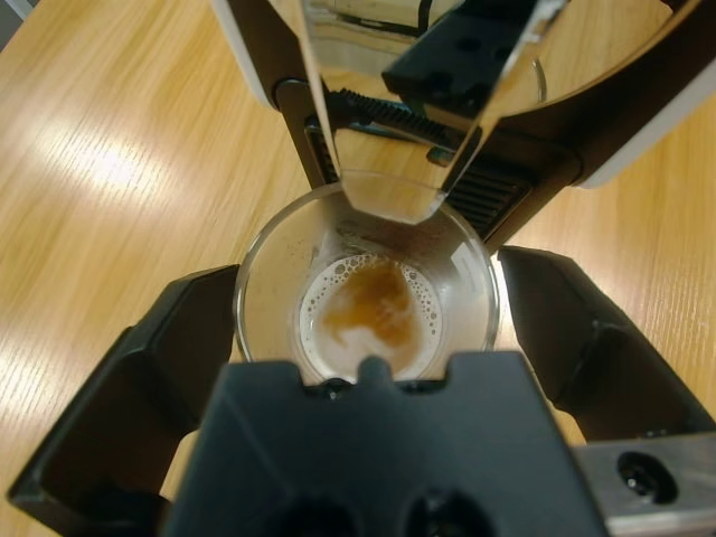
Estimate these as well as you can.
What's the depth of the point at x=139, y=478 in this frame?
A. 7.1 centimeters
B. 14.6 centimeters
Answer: A. 7.1 centimeters
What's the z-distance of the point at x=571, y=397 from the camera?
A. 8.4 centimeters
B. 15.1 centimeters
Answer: A. 8.4 centimeters
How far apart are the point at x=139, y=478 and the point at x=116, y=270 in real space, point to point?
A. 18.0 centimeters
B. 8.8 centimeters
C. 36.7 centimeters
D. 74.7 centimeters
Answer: A. 18.0 centimeters
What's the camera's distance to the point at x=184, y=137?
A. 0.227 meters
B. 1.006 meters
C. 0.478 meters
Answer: A. 0.227 meters
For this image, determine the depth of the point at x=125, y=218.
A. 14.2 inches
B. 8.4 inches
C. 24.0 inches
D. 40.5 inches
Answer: B. 8.4 inches
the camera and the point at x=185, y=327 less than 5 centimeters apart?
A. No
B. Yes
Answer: A. No
